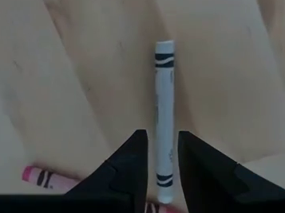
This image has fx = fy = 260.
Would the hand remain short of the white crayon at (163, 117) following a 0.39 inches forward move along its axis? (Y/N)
Y
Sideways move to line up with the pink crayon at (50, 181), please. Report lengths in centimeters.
5.9 centimeters left
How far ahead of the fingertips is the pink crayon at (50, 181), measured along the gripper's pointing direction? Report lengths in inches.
0.8 inches
